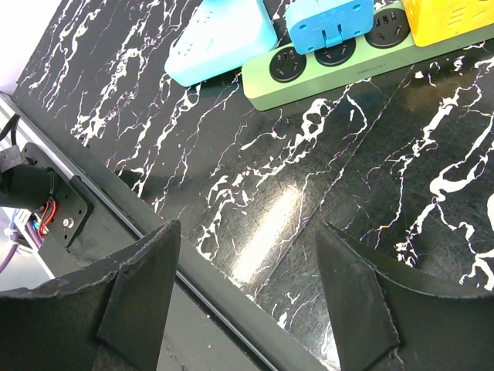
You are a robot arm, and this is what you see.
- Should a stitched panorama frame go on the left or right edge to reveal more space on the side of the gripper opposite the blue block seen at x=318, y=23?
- Left
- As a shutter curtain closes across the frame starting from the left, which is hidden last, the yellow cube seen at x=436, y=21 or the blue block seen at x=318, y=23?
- The yellow cube
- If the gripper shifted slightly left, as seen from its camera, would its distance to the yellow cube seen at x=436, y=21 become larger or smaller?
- Larger
